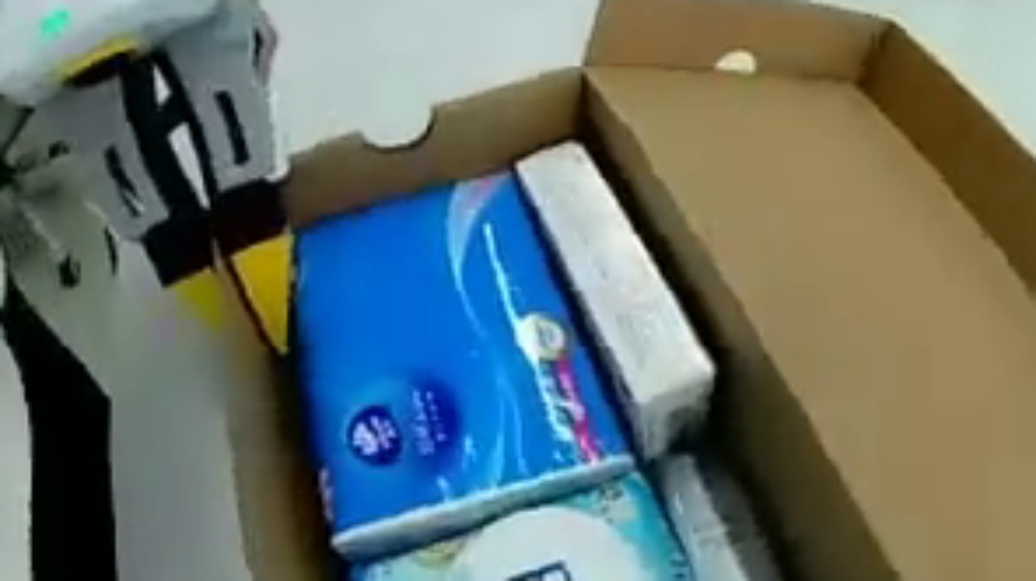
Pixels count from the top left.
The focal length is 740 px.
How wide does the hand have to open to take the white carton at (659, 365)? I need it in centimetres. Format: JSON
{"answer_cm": 2.9}
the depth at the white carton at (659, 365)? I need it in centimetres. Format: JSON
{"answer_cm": 22.2}
